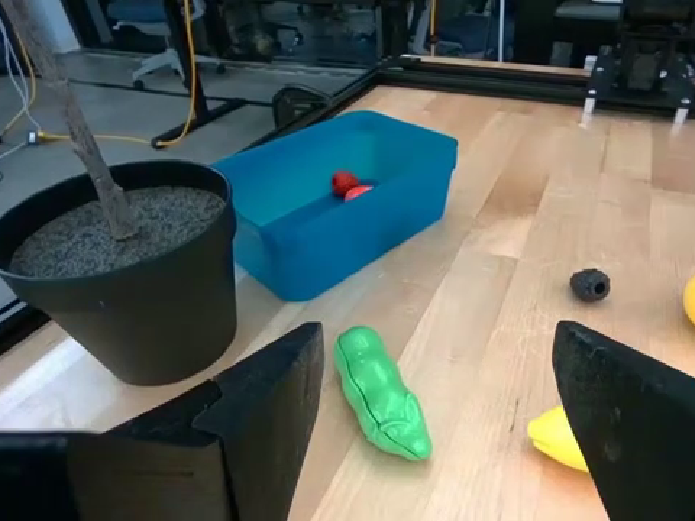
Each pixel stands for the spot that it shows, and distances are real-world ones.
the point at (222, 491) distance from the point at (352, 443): 19.0 centimeters
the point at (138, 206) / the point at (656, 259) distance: 36.6 centimeters
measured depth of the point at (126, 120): 311.2 centimeters
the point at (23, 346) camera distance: 33.0 centimeters
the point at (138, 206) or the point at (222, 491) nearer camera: the point at (222, 491)
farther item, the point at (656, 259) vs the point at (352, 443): the point at (656, 259)
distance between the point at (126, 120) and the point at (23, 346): 316.2 centimeters
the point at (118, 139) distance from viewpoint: 286.3 centimeters
